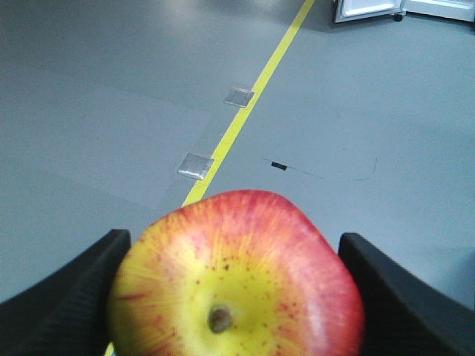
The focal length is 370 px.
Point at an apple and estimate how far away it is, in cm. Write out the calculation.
Location: (233, 276)
Endpoints: (117, 272), (349, 272)
Size in the image = 349 - 117 = 232 px
Actual size ~ 6.5 cm
Depth = focal length * actual size / size in the image = 370 * 6.5 / 232 = 10.4 cm
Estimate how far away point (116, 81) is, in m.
1.867
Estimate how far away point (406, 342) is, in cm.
8.1
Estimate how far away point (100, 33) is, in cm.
215.5
